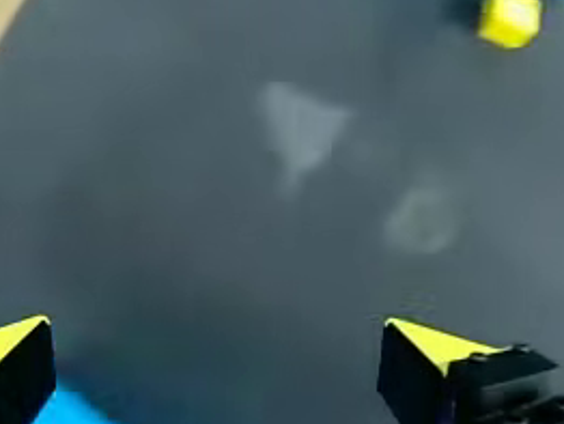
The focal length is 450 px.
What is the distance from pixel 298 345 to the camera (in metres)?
0.280

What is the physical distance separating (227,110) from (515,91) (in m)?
0.211

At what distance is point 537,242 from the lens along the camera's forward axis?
284mm

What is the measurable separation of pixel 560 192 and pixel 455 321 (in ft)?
0.399

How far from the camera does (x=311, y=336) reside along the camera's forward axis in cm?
28.1

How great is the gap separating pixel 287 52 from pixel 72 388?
11.06 inches

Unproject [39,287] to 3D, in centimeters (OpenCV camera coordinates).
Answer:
(-16.7, 5.7, 28.3)

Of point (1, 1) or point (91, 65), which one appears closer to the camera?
point (91, 65)

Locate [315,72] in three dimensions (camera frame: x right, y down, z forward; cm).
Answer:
(2.4, -9.4, 29.6)

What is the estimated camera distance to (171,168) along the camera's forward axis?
29.1cm

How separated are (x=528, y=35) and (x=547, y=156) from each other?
8.6cm

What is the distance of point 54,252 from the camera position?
0.286m

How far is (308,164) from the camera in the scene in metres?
0.291

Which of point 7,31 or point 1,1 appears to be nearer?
point 7,31

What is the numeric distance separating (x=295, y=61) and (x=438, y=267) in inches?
6.58

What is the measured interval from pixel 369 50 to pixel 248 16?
0.089 meters

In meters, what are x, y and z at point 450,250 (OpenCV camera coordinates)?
(0.112, 0.027, 0.285)

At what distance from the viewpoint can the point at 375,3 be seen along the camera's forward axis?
30.0 centimetres

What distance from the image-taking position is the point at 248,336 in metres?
0.281

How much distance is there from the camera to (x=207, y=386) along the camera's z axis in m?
0.279

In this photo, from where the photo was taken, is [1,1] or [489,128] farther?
[1,1]
